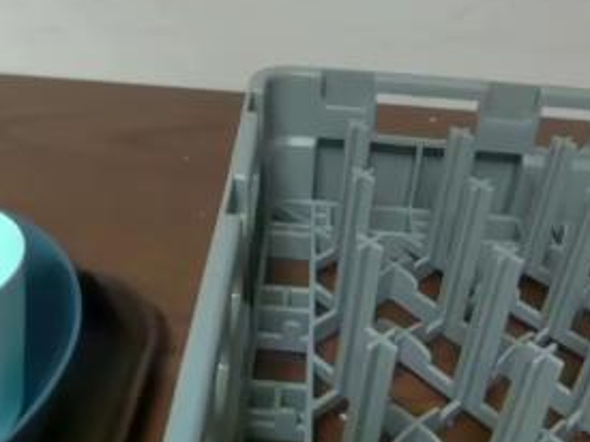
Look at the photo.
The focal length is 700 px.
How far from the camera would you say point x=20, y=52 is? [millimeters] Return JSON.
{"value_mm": 602}
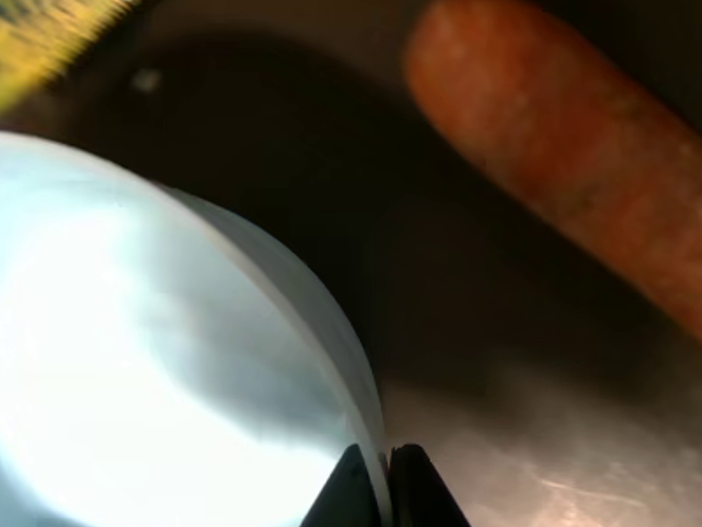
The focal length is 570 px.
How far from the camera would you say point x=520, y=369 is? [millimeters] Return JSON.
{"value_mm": 119}
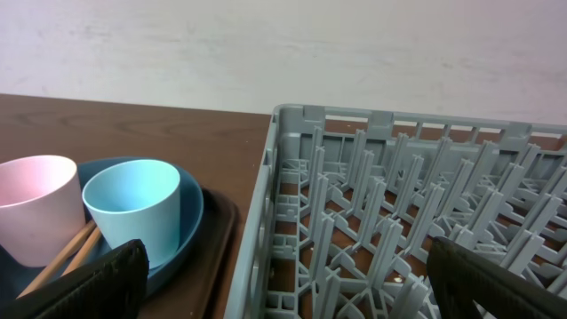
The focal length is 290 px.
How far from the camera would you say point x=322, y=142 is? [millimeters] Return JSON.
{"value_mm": 413}
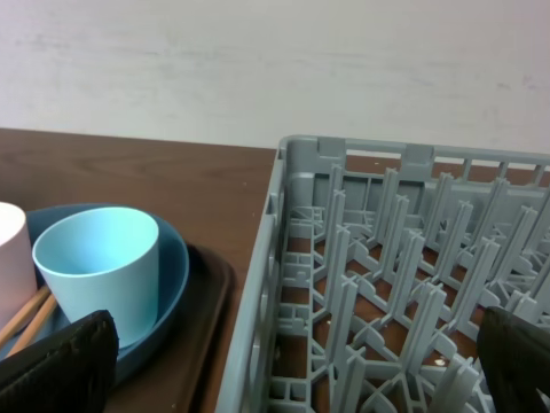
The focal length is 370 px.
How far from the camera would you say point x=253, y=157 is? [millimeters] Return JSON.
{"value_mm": 588}
